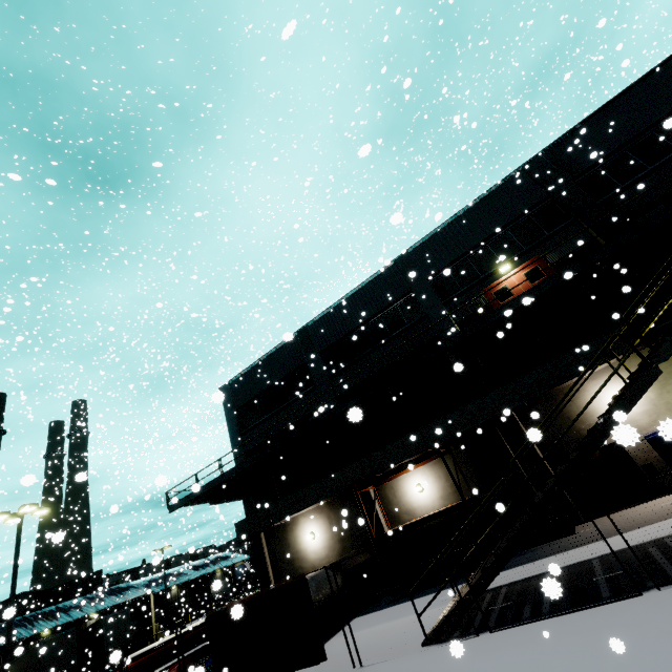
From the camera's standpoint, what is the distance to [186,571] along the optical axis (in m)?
59.5

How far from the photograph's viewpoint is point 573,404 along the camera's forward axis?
13.9 meters

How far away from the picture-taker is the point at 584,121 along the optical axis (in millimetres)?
16453

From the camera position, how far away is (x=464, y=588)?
841cm

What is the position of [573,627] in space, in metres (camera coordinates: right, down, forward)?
(4.05, 4.96, 5.72)

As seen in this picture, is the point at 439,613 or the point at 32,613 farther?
the point at 32,613

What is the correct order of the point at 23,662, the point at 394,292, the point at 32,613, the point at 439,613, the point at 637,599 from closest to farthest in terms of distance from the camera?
1. the point at 637,599
2. the point at 439,613
3. the point at 394,292
4. the point at 23,662
5. the point at 32,613

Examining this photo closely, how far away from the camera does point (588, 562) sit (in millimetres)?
8773

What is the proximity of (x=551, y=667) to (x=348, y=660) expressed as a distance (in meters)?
6.37

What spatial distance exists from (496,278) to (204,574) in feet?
222

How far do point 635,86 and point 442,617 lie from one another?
23.2 metres

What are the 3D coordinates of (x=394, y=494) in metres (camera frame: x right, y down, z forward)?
(2.93, 7.94, 16.89)

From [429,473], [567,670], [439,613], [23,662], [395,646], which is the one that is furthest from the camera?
[23,662]

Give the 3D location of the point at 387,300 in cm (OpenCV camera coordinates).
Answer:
(309, -209, 1997)

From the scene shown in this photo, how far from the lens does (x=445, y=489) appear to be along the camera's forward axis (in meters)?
15.7

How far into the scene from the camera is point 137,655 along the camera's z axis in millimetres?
34812

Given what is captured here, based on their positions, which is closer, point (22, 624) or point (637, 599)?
point (637, 599)

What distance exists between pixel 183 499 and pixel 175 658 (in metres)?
10.4

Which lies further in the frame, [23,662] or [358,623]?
[23,662]

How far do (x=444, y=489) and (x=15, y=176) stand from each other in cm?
1751

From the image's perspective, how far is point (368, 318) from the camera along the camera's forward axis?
66.9 ft

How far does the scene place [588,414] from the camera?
44.7 ft

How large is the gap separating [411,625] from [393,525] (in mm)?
6883
